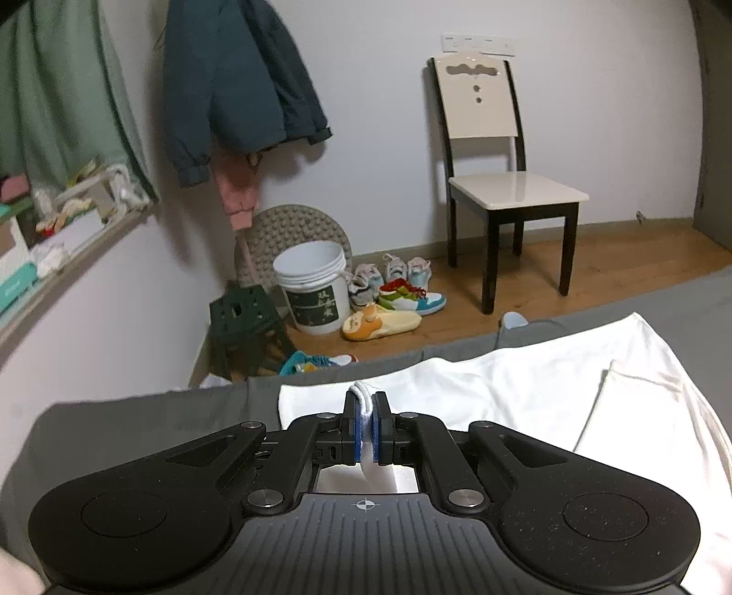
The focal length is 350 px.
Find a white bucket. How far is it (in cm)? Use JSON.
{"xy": [309, 269], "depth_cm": 110.7}
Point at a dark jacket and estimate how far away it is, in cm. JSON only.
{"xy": [234, 75], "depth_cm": 71.8}
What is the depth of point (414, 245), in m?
1.550
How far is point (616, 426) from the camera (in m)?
0.255
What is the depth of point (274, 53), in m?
0.819
